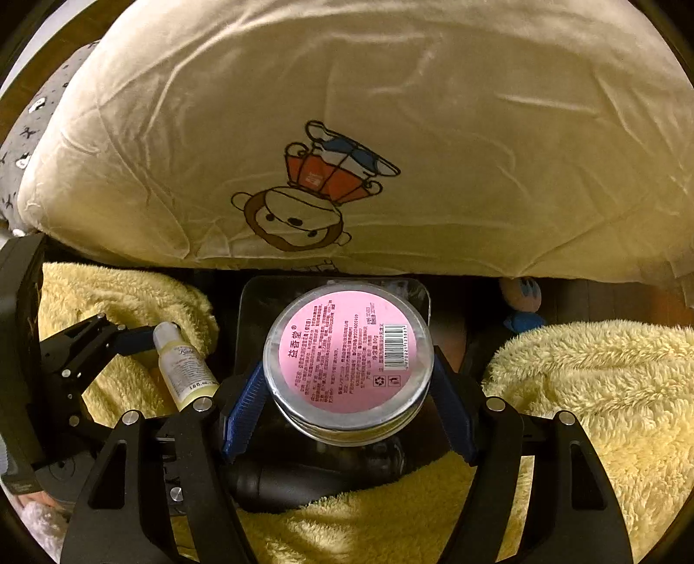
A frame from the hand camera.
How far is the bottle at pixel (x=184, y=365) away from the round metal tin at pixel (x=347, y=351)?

around 10.1 cm

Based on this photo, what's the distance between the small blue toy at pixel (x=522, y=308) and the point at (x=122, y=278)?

around 56.9 cm

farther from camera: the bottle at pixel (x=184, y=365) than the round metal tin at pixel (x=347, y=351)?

yes

